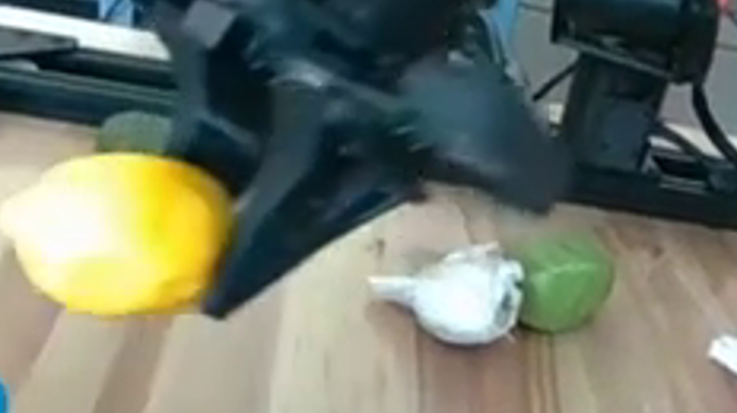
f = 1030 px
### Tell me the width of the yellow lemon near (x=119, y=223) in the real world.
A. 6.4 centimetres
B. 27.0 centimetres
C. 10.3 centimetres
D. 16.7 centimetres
A

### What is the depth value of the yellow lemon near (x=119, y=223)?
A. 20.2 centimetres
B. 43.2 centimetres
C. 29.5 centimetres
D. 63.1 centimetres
C

